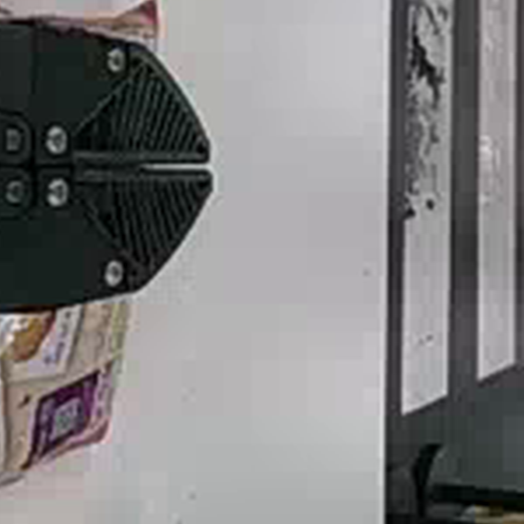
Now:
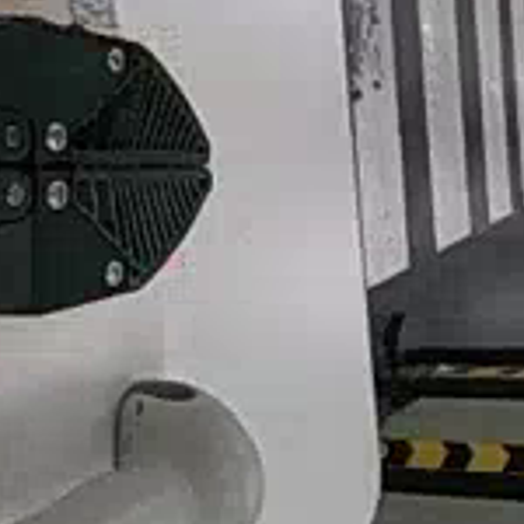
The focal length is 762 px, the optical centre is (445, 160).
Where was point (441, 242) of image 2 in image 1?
[483, 371]
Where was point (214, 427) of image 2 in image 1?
out of view
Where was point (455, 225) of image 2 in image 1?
[499, 353]
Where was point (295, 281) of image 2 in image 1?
[305, 449]
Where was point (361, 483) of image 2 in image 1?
out of view
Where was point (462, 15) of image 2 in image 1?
[522, 140]
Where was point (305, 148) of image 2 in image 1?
[333, 301]
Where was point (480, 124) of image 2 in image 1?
out of view
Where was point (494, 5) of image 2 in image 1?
out of view
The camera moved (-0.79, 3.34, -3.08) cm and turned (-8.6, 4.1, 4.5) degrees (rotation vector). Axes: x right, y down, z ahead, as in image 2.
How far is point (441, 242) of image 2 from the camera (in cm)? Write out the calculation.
In image 1: (483, 371)
Lens distortion: small
Corrected for the turn = (483, 371) rotated by (8.6, -4.1, -4.5) degrees = (440, 250)
Disparity in y = 250 - 242 = 8 px, too small to triangulate
Estimated depth ≈ 325.4 cm
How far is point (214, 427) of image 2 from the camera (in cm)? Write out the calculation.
In image 1: out of view, so can't triangulate
Estimated depth ≈ 30.5 cm
